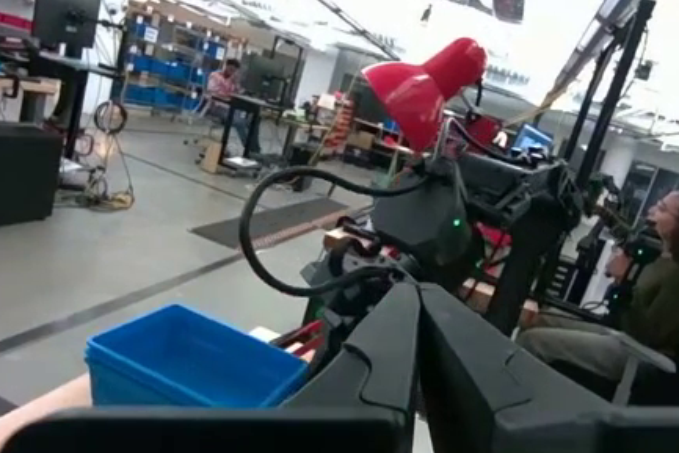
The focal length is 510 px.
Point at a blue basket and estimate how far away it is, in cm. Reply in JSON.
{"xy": [174, 359], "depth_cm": 49.1}
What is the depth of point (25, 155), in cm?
296.9
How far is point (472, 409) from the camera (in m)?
0.067
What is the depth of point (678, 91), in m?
4.514
